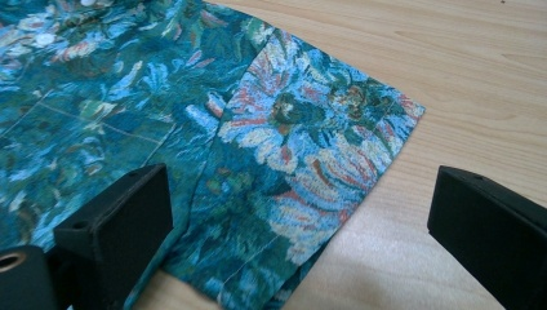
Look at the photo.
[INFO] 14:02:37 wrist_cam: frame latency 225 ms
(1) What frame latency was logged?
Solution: 225 ms
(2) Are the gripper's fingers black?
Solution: Yes, they are black.
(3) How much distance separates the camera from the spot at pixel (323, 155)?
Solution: 0.154 m
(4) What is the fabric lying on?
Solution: The fabric is lying on a light wood-grain surface.
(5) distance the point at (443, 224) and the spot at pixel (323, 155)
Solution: 0.078 m
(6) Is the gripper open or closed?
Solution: Open
